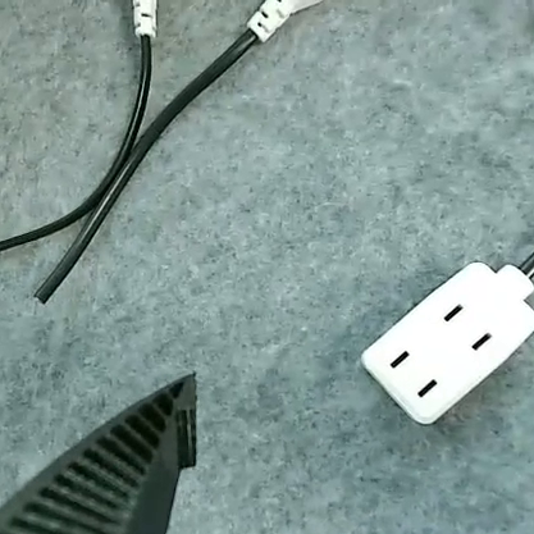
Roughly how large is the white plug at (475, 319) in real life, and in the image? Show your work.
True size ≈ 5.5 cm
Edges: (391, 393), (525, 277)
Size in pixels = √((525 − 391)² + (393 − 277)²) = 177 px
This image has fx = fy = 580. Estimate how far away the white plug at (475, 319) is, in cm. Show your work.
Depth = focal length × true size ÷ size in pixels = 580 × 5.5 ÷ 177 = 18.0 cm
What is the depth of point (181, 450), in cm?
12.2
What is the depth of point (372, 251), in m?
0.202
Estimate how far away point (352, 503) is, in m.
0.199
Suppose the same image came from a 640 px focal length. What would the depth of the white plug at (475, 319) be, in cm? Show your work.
Depth = focal length × true size ÷ size in pixels = 640 × 5.5 ÷ 177 = 19.9 cm
